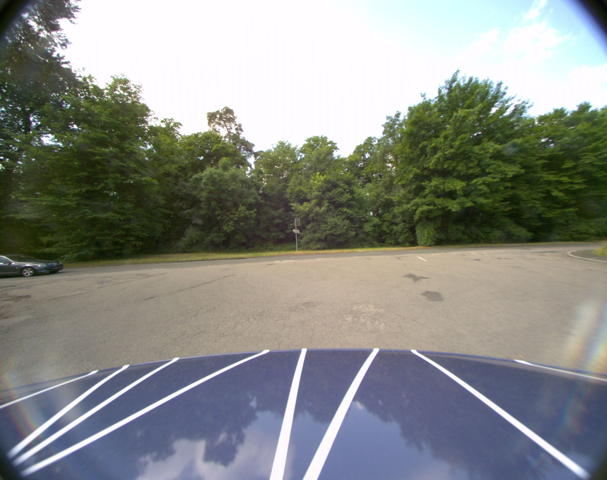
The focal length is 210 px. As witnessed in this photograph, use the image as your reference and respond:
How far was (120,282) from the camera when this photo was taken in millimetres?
10626

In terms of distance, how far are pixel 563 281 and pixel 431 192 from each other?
60.3 feet

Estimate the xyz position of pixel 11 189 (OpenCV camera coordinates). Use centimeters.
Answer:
(-2557, -458, 1861)

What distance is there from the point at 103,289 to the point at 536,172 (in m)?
42.6

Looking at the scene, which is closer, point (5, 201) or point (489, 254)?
point (489, 254)

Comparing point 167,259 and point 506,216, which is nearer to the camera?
point 167,259

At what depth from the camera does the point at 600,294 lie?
17.9 ft

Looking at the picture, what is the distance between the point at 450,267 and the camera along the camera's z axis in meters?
10.5

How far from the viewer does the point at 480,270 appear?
944cm

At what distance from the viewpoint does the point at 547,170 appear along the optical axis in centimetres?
2911

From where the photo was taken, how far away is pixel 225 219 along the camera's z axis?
30277 mm

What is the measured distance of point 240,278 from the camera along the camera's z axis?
9.90 metres

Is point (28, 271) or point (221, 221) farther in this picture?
point (221, 221)

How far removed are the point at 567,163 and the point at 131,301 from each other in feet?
136

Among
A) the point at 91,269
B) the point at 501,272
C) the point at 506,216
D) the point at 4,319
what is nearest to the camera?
the point at 4,319

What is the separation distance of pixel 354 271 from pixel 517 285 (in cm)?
546

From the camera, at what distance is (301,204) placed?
106 feet

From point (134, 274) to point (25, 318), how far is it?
694 centimetres

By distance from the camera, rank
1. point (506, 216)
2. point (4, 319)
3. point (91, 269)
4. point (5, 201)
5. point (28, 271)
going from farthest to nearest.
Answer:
point (506, 216) > point (5, 201) > point (91, 269) > point (28, 271) > point (4, 319)

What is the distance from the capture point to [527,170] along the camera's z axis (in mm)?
26217

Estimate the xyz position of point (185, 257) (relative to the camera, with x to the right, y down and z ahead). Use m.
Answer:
(-12.43, 1.56, 22.30)

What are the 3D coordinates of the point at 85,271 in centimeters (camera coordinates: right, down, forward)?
(-1592, 208, 1551)

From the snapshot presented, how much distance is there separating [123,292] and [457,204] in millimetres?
27516
